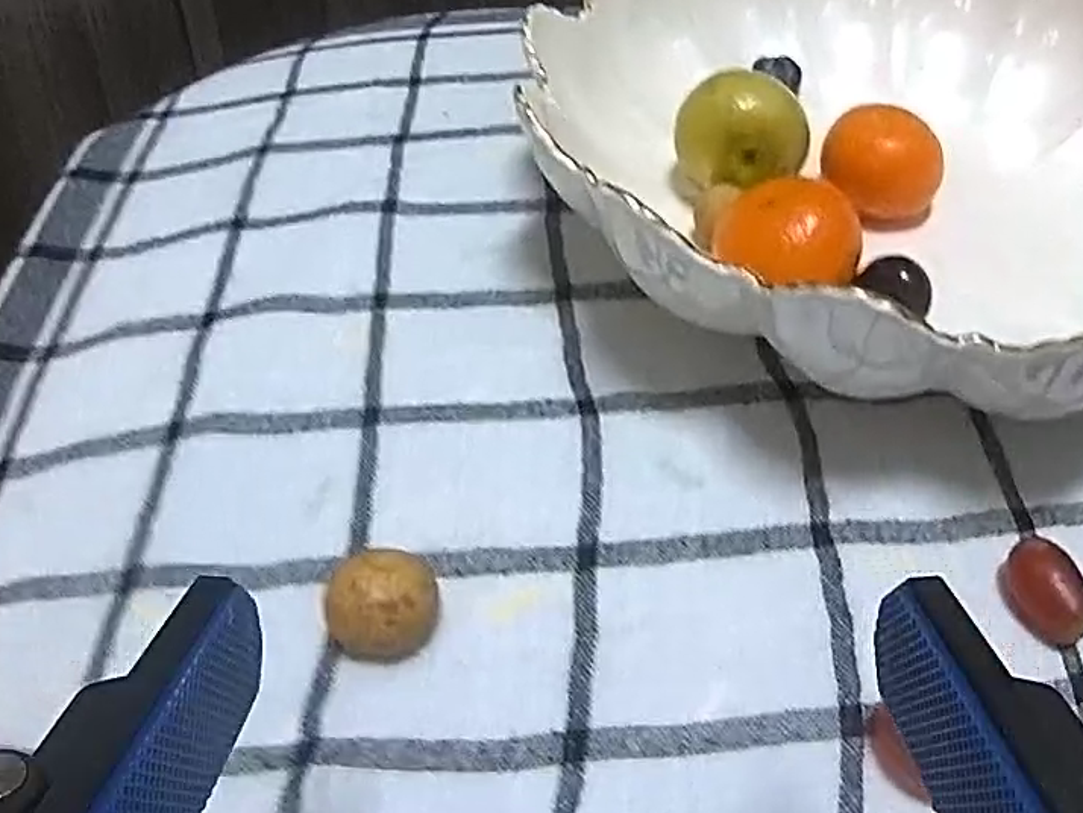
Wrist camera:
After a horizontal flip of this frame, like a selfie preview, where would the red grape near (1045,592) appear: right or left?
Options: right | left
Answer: left
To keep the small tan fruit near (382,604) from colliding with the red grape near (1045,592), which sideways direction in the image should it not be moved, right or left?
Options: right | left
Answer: right
